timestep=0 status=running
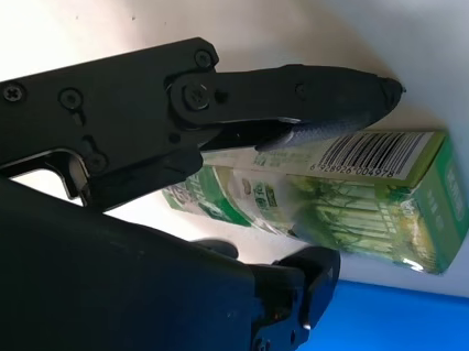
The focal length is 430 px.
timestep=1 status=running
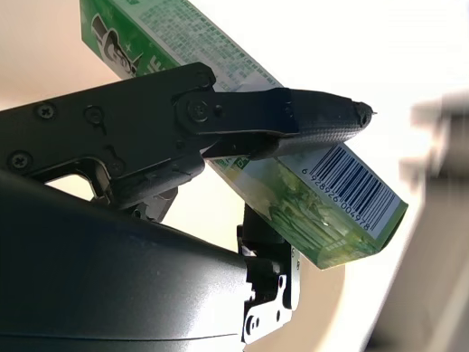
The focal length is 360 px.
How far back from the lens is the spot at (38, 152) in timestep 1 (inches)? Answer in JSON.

{"answer_in": 2.8}

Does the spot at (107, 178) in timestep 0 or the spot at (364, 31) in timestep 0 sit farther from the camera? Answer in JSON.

{"answer": "spot at (364, 31) in timestep 0"}

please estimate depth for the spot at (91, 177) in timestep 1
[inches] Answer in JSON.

{"answer_in": 3.3}

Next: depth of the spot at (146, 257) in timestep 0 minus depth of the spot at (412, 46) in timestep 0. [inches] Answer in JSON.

{"answer_in": -1.7}

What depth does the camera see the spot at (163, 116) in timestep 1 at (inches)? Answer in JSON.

{"answer_in": 3.4}

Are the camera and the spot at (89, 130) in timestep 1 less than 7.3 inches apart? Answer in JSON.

{"answer": true}

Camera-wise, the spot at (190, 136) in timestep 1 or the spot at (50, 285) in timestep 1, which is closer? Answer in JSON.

{"answer": "spot at (50, 285) in timestep 1"}

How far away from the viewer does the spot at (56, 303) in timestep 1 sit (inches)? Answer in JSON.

{"answer_in": 2.1}

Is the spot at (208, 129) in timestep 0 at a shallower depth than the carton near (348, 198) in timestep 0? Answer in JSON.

{"answer": true}

